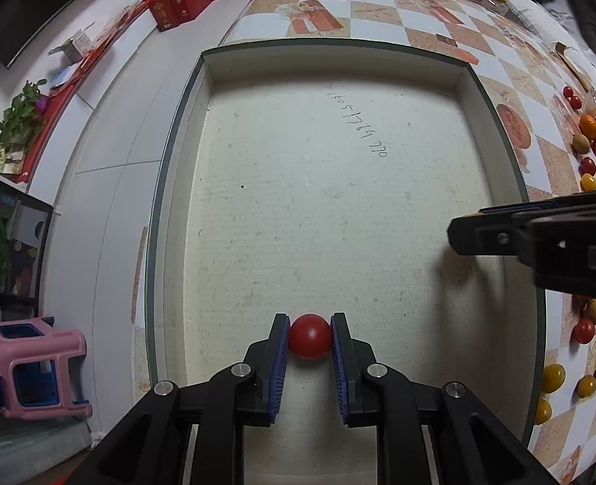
> Checking: how far is the spot at (137, 127) from the shallow white box seen at (330, 171)? Say it as you would aloud.
One hundred seventeen centimetres
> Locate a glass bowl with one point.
Glass bowl not found
> Where in the image can you see a red cherry tomato?
(310, 336)
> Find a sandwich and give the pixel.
No sandwich in view
